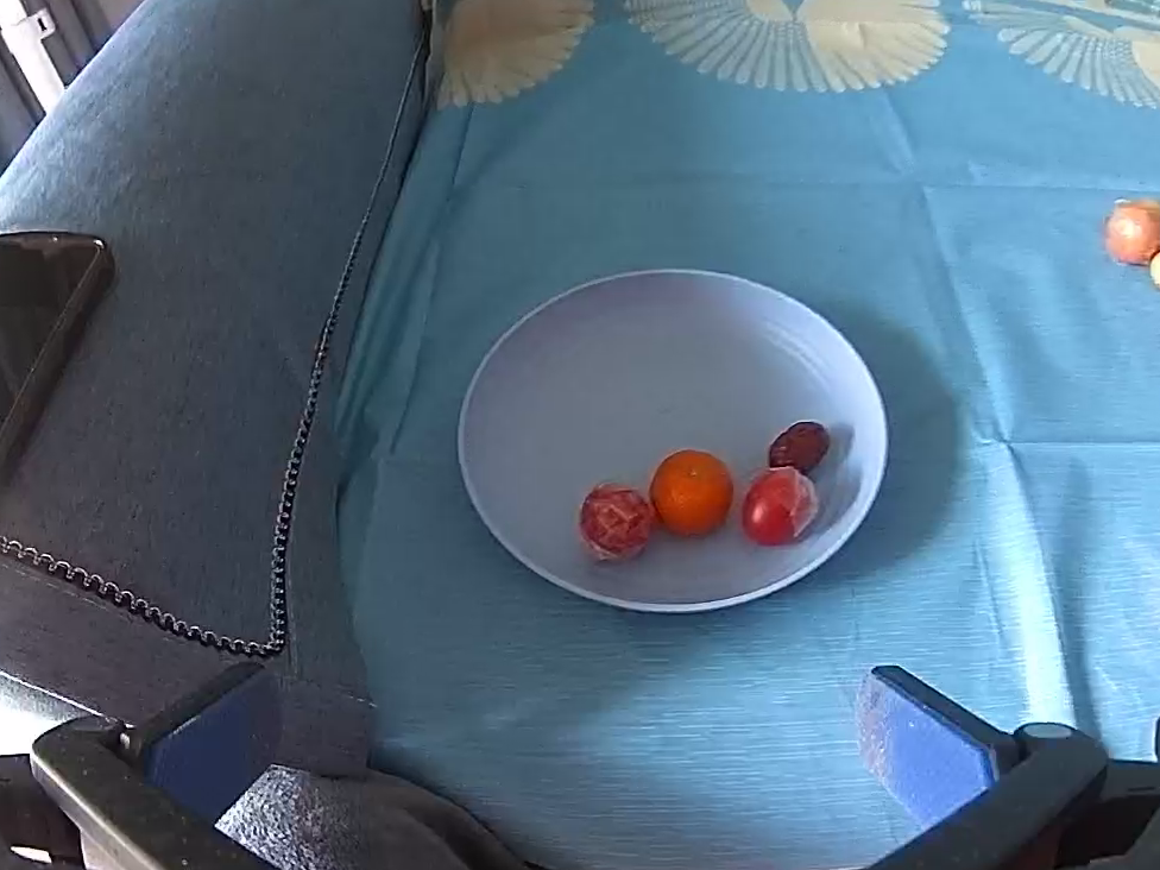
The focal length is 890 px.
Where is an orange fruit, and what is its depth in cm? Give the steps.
Position in the image: (689, 487)
Edges: (691, 449), (691, 535)
Apparent span = 535 - 449 = 86 px
Real span ≈ 3.7 cm
Distance = focal length × real span / apparent span = 890 × 3.7 / 86 = 38.3 cm
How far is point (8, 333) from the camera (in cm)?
28.0
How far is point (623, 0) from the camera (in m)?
0.66
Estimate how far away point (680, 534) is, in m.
0.39
